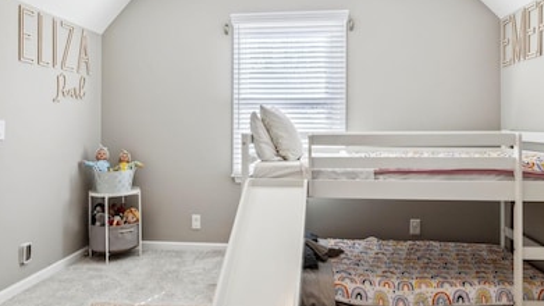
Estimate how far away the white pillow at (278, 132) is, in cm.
303.1
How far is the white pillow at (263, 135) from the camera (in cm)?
299.8
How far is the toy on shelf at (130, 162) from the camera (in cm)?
396.3
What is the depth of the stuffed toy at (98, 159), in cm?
385.4
